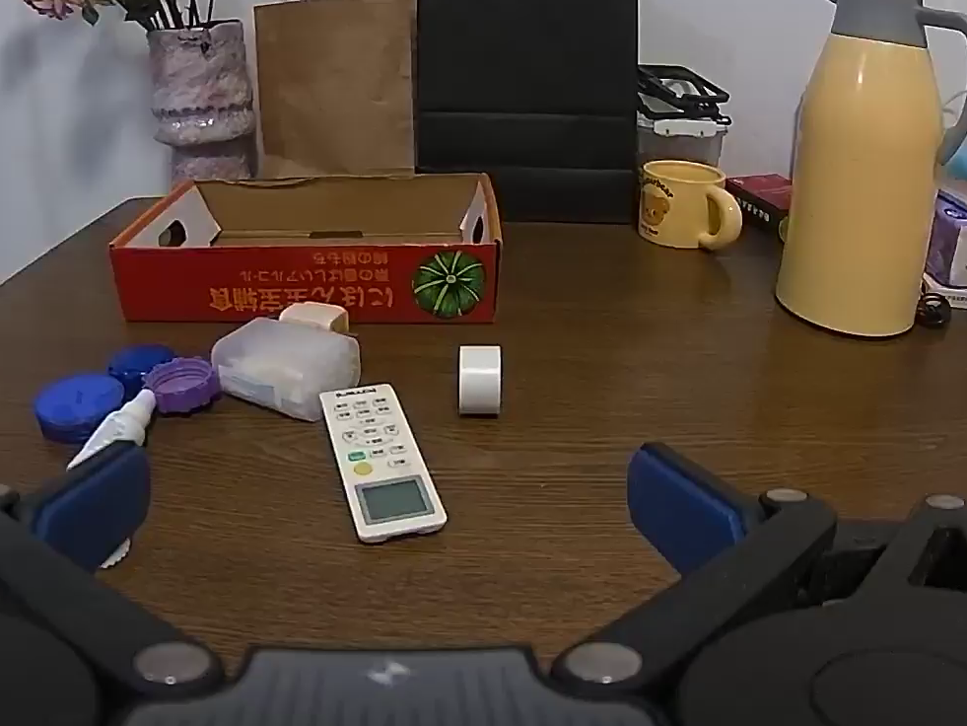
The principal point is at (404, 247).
Roughly where is the smooth white tape roll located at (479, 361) relative to the camera, in millimeters? Use x right, y up, z backward for the axes and give x, y, z. Answer: (54, -54, -451)
Could you estimate the x, y, z coordinates of the long white remote relative to the camera? I'd like them in millimeters, and the axes are x right, y up, z backward. Answer: (0, -116, -376)
